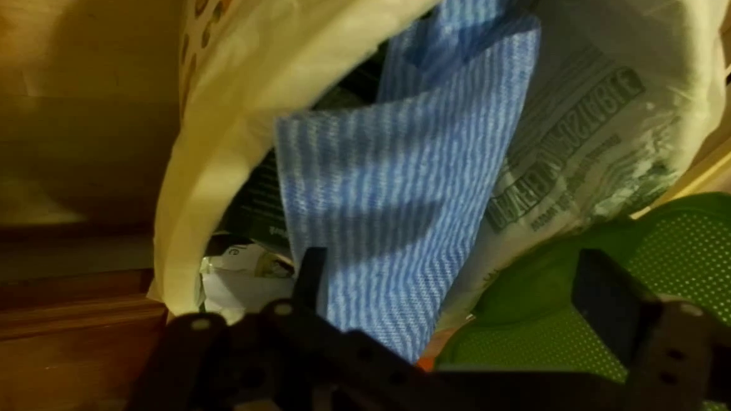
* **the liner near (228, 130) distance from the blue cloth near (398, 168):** 6.2 cm.
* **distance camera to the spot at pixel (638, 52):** 19.3 cm.
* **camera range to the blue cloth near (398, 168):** 17.2 cm.
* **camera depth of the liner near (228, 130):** 15.3 cm.
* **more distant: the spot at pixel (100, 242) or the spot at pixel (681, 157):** The spot at pixel (100, 242).
